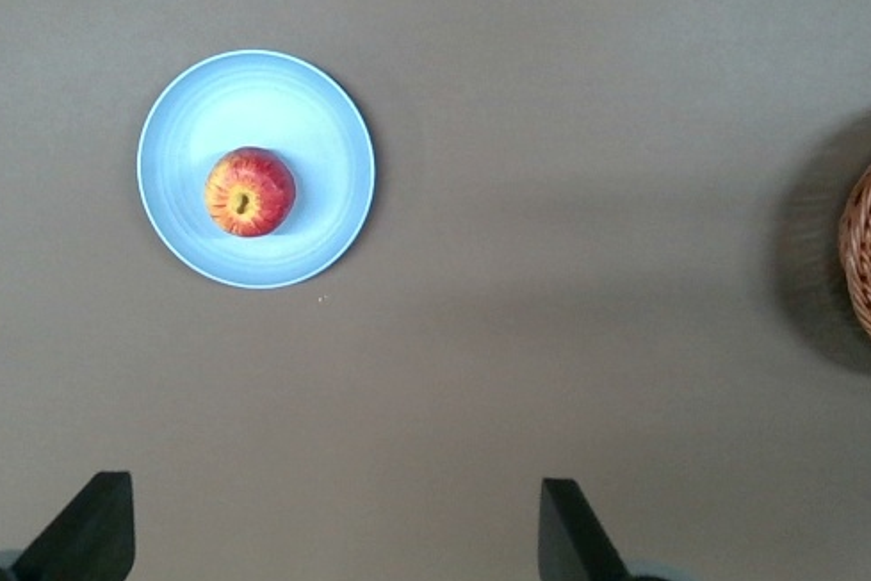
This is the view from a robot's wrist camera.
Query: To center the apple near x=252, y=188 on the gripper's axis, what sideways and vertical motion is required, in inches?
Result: left 3.6 inches, up 3.3 inches
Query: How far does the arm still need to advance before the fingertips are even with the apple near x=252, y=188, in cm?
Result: around 38.6 centimetres
